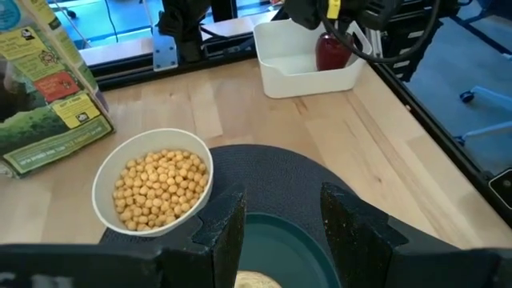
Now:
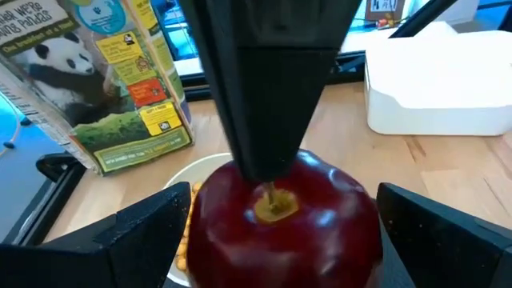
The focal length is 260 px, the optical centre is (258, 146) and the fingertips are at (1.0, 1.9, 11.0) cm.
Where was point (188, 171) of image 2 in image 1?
[114, 156]
